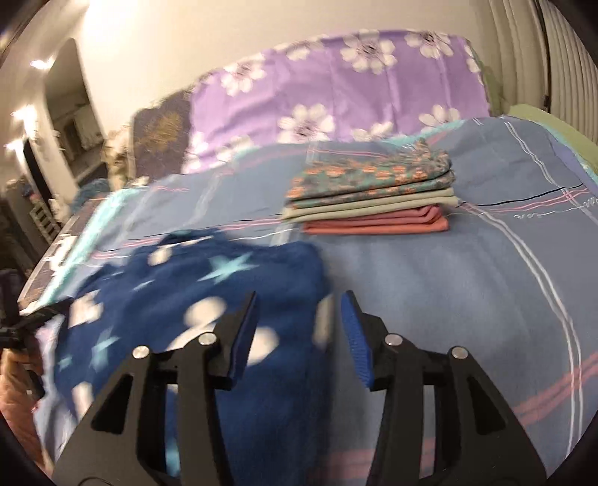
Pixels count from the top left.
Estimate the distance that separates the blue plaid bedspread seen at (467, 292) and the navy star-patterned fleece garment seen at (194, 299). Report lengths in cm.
Roughly 27.5 centimeters.
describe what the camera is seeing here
A black two-finger gripper is in front of a bed with a blue-grey striped cover, a navy patterned cloth item, a folded fabric stack and a purple printed cloth at the back.
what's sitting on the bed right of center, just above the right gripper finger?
a stack of folded fabric
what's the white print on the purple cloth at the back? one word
flowers
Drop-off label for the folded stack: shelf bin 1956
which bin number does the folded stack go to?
It goes to shelf bin 1956.
